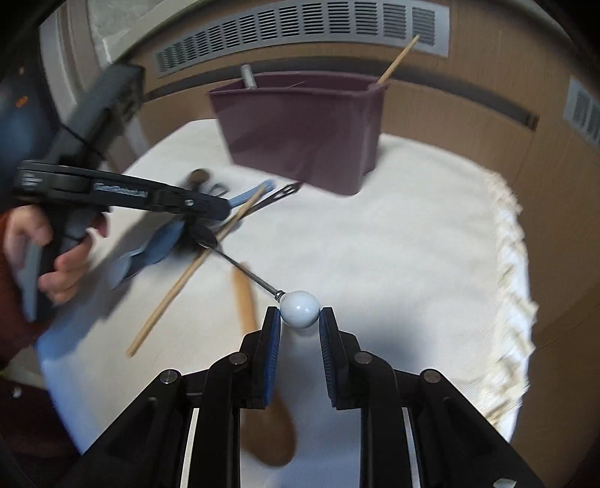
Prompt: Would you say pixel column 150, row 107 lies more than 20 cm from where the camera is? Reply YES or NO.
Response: YES

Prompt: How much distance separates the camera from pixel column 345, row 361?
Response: 7.9 cm

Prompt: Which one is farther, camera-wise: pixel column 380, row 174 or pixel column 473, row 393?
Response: pixel column 380, row 174

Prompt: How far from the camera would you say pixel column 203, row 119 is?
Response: 42.2 cm

